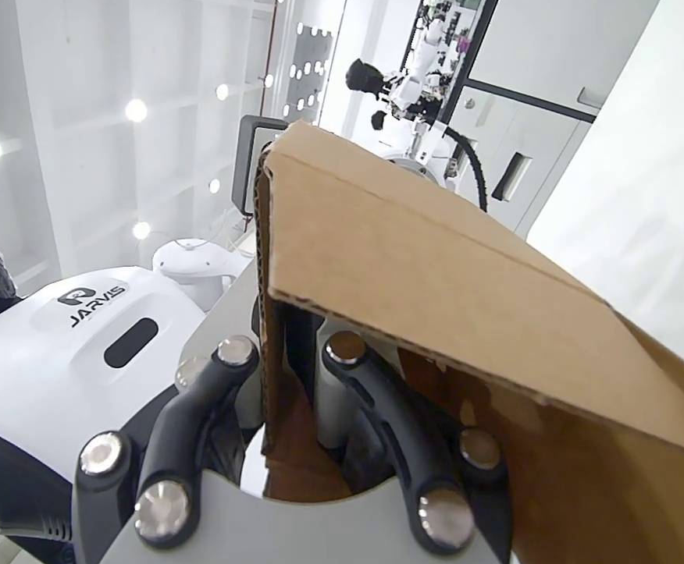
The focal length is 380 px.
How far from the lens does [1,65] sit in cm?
274.7

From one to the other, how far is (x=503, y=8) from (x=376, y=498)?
994 mm

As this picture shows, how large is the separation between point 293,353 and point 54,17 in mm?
4604

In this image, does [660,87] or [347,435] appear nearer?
[347,435]

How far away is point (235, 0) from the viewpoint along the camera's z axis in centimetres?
494.1

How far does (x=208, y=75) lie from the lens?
506.7cm

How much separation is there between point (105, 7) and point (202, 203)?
2.83m

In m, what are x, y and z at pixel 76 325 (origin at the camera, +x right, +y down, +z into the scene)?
(-0.255, 0.043, 0.339)

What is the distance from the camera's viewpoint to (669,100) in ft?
1.40

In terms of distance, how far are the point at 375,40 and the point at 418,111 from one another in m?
4.90

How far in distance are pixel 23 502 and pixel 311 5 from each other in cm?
769.7

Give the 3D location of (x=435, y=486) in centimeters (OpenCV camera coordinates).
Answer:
(1.5, 3.4, 6.4)

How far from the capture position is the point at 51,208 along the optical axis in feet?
11.35

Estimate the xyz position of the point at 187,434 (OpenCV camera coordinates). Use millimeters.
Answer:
(-29, 29, 69)

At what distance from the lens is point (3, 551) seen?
350.8 cm

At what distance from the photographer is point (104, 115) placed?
3825 mm

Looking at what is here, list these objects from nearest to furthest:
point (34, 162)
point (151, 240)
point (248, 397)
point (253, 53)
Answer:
point (248, 397)
point (34, 162)
point (151, 240)
point (253, 53)

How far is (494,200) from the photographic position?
983 millimetres

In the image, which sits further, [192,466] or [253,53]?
[253,53]

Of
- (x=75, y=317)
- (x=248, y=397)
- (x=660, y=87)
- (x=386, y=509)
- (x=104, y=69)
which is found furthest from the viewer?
(x=104, y=69)

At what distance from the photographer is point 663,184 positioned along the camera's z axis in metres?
0.40

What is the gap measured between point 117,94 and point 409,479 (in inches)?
199.72
